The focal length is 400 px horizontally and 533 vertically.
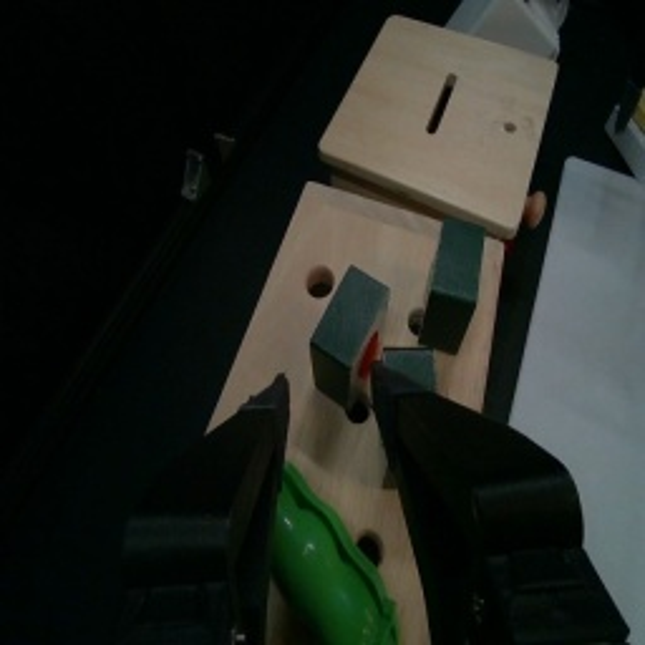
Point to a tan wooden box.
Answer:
(444, 152)

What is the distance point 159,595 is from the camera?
69 millimetres

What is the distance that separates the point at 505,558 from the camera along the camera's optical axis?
2.79 inches

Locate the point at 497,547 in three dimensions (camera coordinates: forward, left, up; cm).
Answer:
(7.1, -3.1, -3.0)

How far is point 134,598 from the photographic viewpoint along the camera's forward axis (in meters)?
0.069

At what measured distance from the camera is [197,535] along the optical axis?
0.070 meters

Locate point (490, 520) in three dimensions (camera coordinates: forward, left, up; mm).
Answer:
(71, -30, -26)

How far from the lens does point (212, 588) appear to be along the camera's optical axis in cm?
6.9

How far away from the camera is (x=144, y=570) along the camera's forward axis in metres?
0.069

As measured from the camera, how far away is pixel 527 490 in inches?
2.85

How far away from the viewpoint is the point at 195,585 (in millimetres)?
69
